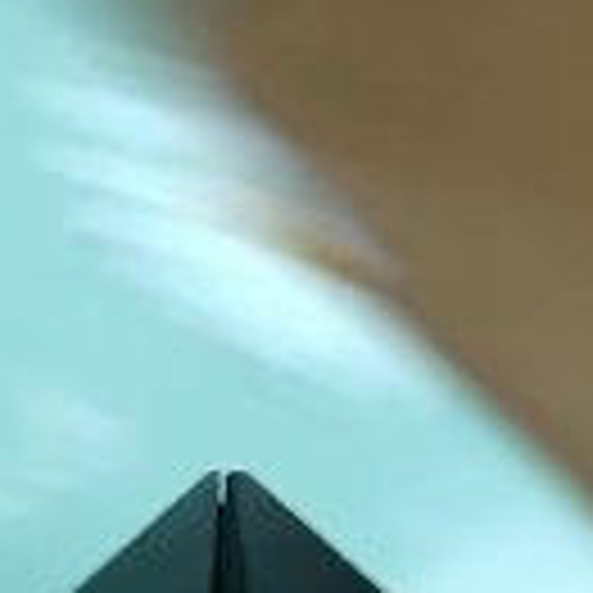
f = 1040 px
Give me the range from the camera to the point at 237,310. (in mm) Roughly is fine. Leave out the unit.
381

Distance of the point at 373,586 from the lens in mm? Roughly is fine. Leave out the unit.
144

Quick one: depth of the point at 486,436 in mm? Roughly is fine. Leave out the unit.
377

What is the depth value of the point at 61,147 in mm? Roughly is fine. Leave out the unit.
370

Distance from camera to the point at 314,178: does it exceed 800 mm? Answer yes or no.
no

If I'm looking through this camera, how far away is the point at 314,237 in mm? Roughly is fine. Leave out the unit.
362

